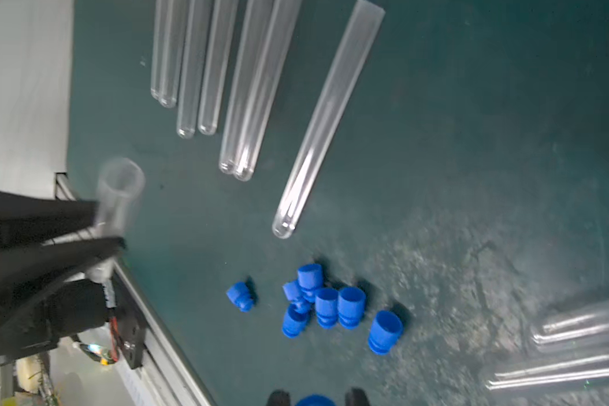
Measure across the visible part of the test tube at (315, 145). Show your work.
Physical span: about 15.5 cm
Edges: (280, 237), (372, 3)
Span in the image = sqrt((372 - 280)^2 + (237 - 3)^2) = 251 px
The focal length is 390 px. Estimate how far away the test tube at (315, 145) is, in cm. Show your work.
Depth = focal length * physical span / span in the image = 390 * 15.5 / 251 = 24.1 cm
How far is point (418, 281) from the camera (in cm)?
21.1
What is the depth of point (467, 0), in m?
0.187
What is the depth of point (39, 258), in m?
0.162
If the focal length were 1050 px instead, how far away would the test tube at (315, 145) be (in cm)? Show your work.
Depth = focal length * physical span / span in the image = 1050 * 15.5 / 251 = 64.8 cm
